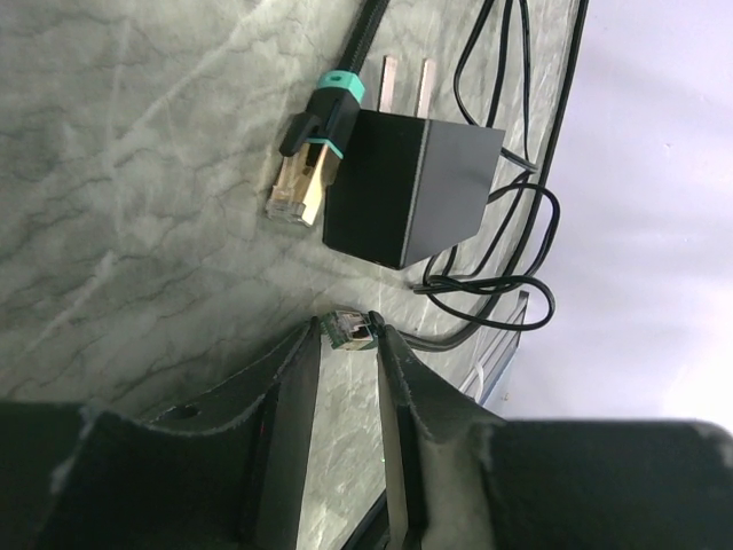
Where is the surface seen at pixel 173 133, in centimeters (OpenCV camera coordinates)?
(-3.9, -2.9, 9.0)

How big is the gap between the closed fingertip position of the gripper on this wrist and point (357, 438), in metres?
0.087

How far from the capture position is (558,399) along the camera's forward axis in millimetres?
557

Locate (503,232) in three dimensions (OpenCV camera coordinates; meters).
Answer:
(0.108, -0.036, 0.348)

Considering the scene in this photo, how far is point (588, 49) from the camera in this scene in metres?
0.408

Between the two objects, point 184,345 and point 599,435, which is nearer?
point 599,435

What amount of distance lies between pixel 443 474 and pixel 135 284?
7.5 cm

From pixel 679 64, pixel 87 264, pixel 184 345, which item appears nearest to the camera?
pixel 87 264

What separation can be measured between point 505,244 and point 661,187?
0.585 feet

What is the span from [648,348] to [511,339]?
142 millimetres

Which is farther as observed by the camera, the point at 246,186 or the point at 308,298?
the point at 308,298

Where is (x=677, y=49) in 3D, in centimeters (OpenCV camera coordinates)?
(26.5, -19.4, 37.7)

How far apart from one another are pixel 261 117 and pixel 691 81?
426 millimetres

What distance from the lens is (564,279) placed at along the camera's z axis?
1.623 ft

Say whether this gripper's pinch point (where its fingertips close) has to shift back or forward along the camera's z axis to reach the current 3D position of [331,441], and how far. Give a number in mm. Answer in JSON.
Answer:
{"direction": "forward", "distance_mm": 41}

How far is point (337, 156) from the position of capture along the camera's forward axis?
118 millimetres

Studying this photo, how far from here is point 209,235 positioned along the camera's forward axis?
105mm

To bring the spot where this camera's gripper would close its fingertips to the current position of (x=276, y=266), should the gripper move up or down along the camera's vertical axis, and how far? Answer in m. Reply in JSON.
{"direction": "up", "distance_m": 0.021}

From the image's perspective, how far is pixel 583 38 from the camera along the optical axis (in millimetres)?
407

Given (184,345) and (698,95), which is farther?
(698,95)

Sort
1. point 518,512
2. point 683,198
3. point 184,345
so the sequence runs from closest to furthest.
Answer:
point 518,512, point 184,345, point 683,198

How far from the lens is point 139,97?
0.082m

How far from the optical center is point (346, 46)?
12.8 cm

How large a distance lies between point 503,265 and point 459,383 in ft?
0.350

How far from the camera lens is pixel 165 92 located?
0.086 m

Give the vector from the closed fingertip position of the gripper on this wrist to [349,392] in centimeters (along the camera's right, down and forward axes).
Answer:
(-0.1, 3.1, 4.3)

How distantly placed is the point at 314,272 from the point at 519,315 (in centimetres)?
42.1
